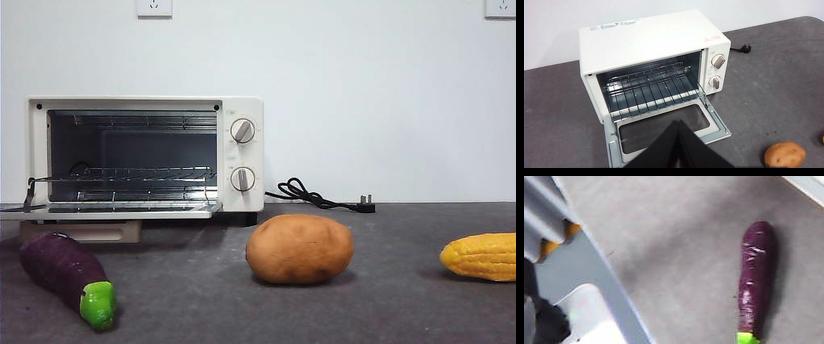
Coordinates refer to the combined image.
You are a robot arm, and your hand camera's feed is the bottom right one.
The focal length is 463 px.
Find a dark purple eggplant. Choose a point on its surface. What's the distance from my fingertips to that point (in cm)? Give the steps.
Where the fingertips would meet: at (703, 330), depth ≈ 12.3 cm
Dark purple eggplant: at (755, 278), depth ≈ 52.7 cm
Forward = object depth - fingertip depth = 52.7 - 12.3 = 40.4 cm
Right of the fingertips ≈ 6.2 cm
Down from the fingertips ≈ 3.9 cm
Distance = sqrt(forward^2 + right^2 + down^2) = sqrt(40.4^2 + 6.2^2 + 3.9^2) = 41.1 cm
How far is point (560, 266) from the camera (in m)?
1.817
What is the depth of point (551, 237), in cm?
184.5
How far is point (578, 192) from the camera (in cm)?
79.5
